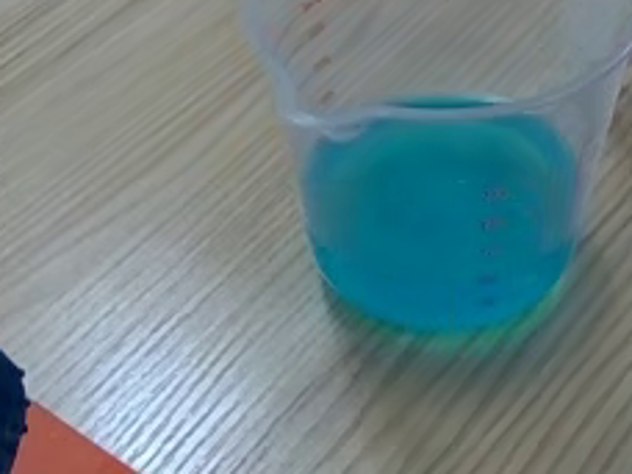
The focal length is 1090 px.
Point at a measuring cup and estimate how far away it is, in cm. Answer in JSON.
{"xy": [444, 48], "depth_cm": 30.7}
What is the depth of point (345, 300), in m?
0.297
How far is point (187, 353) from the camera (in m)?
0.290
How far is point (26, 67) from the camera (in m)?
0.376
